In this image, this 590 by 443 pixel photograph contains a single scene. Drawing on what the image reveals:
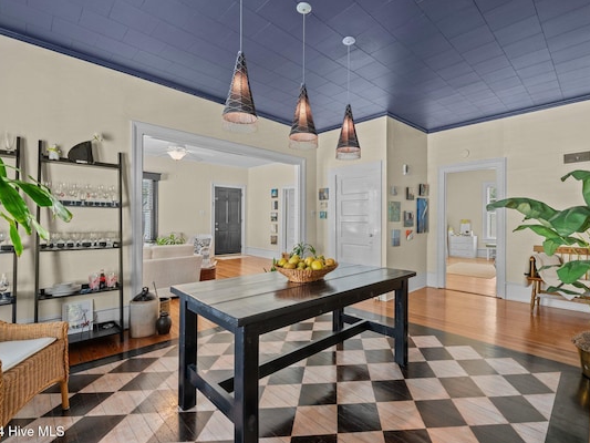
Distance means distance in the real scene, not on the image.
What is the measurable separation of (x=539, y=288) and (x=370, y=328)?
2.95 metres

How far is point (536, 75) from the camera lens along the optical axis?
3300mm

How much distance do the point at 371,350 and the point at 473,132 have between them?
13.2 feet

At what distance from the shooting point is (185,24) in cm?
265

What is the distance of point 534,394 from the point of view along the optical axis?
2.11 meters

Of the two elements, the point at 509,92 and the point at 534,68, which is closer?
the point at 534,68

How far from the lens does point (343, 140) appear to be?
9.20 ft

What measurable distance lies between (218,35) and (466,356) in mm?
3627

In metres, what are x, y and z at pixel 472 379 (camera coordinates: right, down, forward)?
(1.39, 1.23, 2.34)

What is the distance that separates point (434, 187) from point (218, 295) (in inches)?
185

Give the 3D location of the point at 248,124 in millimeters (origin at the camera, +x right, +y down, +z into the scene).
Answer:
(-311, -671, 2166)

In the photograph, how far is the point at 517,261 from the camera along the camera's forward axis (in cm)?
445

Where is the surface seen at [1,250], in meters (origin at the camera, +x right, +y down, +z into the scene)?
(-2.47, 0.25, 2.84)

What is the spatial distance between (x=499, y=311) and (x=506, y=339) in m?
1.04

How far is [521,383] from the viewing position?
225 cm

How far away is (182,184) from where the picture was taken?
8.94 meters

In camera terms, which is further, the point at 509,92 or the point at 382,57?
the point at 509,92

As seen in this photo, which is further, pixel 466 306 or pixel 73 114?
pixel 466 306

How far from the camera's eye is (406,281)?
8.43 feet

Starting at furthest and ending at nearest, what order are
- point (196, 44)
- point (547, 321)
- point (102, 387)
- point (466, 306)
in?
point (466, 306) > point (547, 321) > point (196, 44) > point (102, 387)

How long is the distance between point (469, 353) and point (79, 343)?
12.2 ft

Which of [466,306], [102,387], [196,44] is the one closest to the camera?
[102,387]

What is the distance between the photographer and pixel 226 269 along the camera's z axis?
735cm
